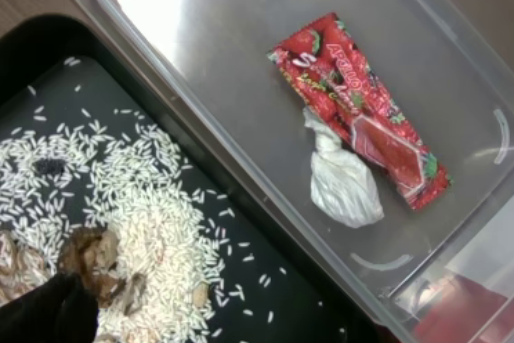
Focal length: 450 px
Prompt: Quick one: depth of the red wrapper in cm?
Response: 28 centimeters.

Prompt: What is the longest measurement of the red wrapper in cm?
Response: 14 centimeters.

